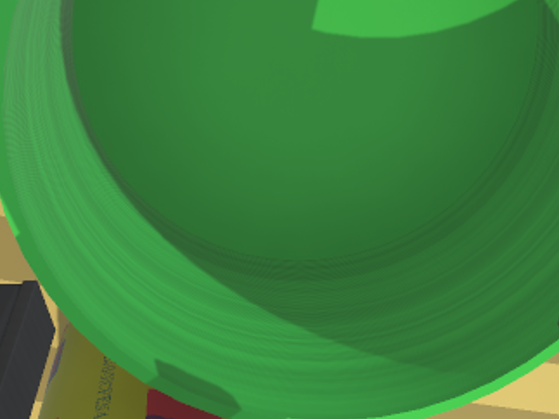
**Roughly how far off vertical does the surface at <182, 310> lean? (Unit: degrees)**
1 degree.

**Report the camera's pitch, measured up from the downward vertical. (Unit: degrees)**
25 degrees.

